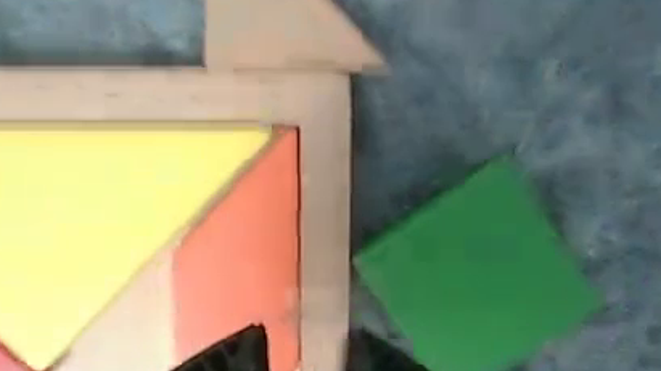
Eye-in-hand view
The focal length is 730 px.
Say the depth of the tan triangle. Use inches. Number only. 6
So how far away from us is the green square in this picture? Use inches. Number only. 6
